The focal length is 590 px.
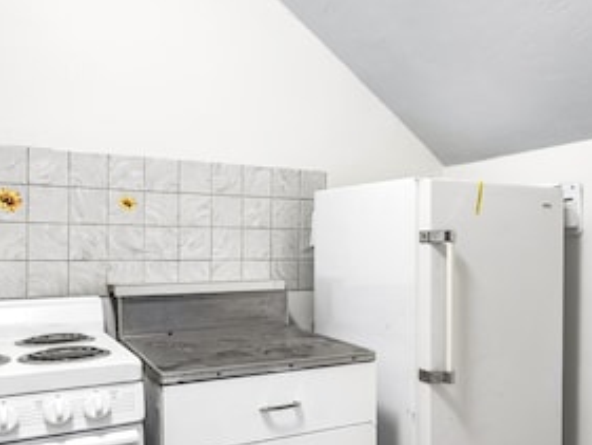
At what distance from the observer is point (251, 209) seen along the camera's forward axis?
215 cm

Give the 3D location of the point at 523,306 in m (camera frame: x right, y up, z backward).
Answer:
(0.69, -0.26, -1.70)

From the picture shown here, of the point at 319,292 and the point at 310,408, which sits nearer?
the point at 310,408

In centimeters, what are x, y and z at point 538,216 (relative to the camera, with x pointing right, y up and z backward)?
(75, 2, -174)

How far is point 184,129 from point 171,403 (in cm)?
102

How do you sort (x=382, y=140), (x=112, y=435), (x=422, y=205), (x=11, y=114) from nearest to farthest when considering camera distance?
(x=112, y=435) → (x=422, y=205) → (x=11, y=114) → (x=382, y=140)

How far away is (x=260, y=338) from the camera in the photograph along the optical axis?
187 cm

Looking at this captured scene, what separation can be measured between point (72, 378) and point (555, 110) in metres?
1.57

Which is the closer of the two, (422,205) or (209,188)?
(422,205)

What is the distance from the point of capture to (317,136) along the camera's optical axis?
7.51 ft

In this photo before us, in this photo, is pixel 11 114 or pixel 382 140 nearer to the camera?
pixel 11 114

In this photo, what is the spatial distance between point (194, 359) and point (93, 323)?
0.49 metres

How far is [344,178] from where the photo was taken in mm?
2333

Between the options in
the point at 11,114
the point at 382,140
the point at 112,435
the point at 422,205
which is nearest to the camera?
the point at 112,435

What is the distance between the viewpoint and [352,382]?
156 cm

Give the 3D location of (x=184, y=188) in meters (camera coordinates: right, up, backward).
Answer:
(-0.37, 0.11, -2.04)

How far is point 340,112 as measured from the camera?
7.65 feet

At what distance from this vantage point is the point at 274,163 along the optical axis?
2.21 metres

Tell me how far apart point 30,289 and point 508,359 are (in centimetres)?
144

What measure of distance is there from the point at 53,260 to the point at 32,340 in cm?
28

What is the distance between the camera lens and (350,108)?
92.7 inches

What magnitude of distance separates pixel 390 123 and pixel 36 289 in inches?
56.9

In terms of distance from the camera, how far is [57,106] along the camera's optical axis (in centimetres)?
191
